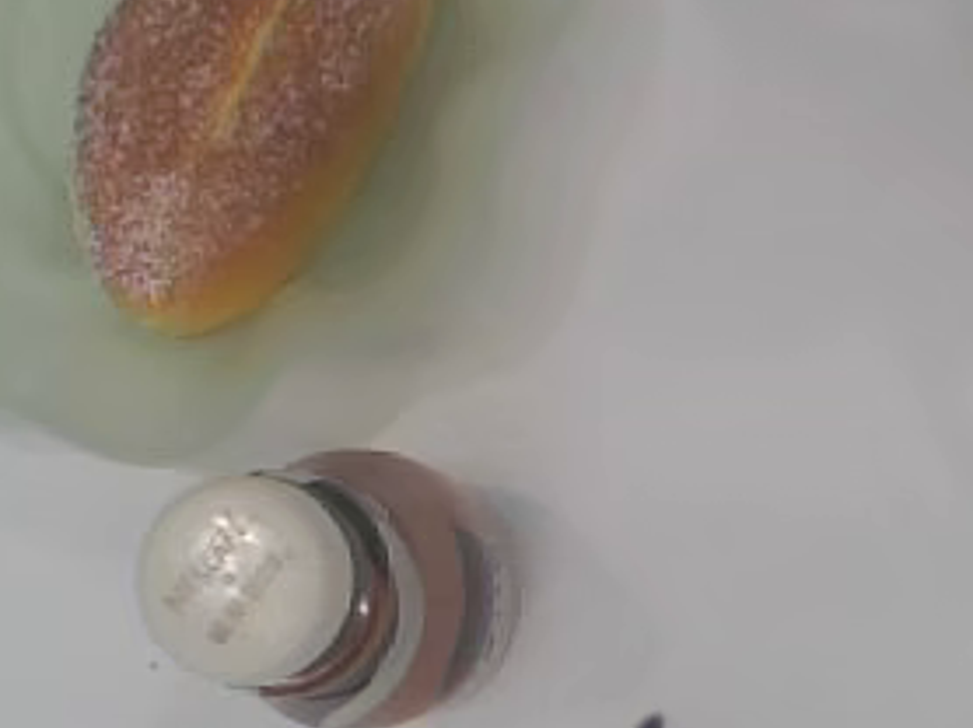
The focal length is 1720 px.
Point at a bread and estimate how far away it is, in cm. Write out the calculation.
Position in the image: (253, 54)
Edge pixels: (113, 10), (365, 168)
Apparent size = sqrt((365 - 113)^2 + (168 - 10)^2) = 297 px
Actual size: about 6.7 cm
Depth = focal length * actual size / apparent size = 1720 * 6.7 / 297 = 38.8 cm
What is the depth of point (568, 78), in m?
0.43
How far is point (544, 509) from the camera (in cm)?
41.7
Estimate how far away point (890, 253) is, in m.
0.41
